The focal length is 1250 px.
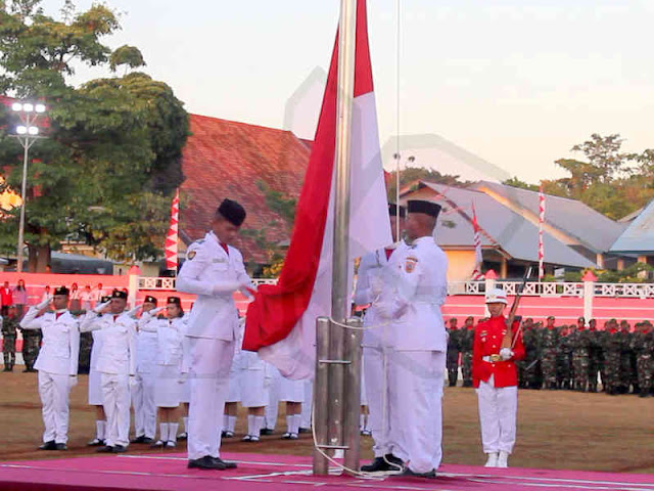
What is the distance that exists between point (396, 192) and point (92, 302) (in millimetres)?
22468

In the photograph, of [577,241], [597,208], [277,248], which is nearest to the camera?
[277,248]

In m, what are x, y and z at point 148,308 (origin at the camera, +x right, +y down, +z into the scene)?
(-2.04, 0.72, 14.35)

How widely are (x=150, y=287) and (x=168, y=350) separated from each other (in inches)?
779

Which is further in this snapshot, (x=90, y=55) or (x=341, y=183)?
(x=90, y=55)

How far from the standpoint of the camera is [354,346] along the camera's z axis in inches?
300

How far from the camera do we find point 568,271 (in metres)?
32.0

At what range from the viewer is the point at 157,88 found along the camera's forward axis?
33.9 meters

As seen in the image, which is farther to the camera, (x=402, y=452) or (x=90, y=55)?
(x=90, y=55)

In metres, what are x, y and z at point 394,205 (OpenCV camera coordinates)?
(0.50, -0.29, 9.14)

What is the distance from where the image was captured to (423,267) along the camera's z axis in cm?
802

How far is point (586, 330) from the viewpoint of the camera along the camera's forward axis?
24.5m

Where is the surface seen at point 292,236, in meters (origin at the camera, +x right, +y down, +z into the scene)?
(-0.22, -0.06, 8.04)

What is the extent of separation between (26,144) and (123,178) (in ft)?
10.7

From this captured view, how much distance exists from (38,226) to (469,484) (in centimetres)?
2918

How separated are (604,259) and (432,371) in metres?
27.2

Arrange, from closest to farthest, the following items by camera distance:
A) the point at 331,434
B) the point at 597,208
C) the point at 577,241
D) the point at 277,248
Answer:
the point at 331,434 < the point at 277,248 < the point at 577,241 < the point at 597,208

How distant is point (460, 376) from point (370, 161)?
72.8 ft

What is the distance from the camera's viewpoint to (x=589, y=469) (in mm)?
11297

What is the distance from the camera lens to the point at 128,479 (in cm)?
708

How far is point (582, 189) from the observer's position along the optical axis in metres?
39.5

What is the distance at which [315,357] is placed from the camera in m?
7.83
